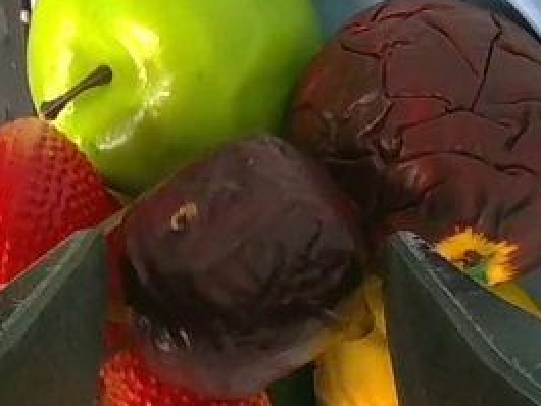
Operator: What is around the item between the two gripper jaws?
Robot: Other fruit, packed closely together
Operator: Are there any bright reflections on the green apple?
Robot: Yes, there are bright, glossy highlights on its skin near the stem.
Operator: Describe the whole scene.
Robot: A close-up view shows a pile of fruit-like items, with a shiny green apple at the top left and bumpy red strawberries at the left and bottom. Two dark, wrinkled, round items sit in the middle and at the upper right, with some yellow items below them. Two dark gripper jaws reach in from the lower left and lower right, on either side of the middle dark item.
Operator: For this image, is the dark purple fruit at (239, 274) less than 77 millimetres away from the camera?
Robot: no
Operator: From where this photo was taken, how far away is the point at (145, 105)? Tell me briefly.
Robot: About 195 millimetres.
